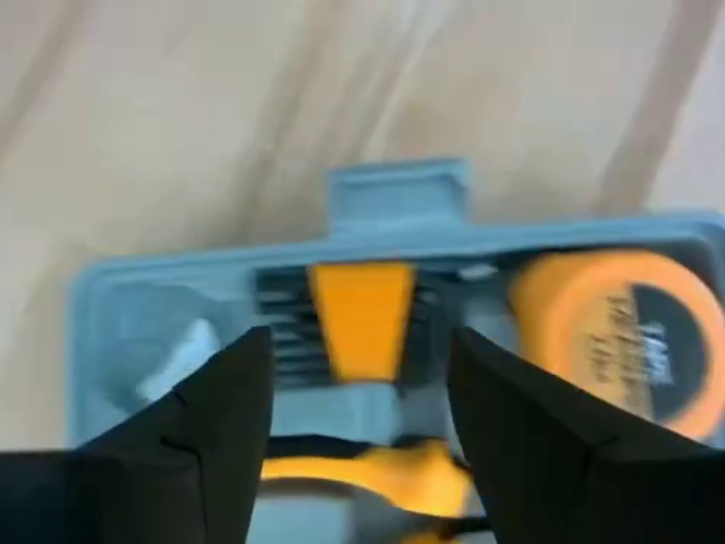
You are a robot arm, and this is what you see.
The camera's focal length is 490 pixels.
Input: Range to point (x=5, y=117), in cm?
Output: Point (x=5, y=117) sits about 17.2cm away.
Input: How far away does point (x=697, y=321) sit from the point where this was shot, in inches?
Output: Estimated at 5.6in.
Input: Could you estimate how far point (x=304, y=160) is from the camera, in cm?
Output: 17.4cm, roughly.
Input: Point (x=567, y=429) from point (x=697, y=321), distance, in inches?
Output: Close to 4.0in.
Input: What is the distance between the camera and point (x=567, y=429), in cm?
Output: It's 6.7cm away.
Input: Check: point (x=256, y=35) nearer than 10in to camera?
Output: Yes.
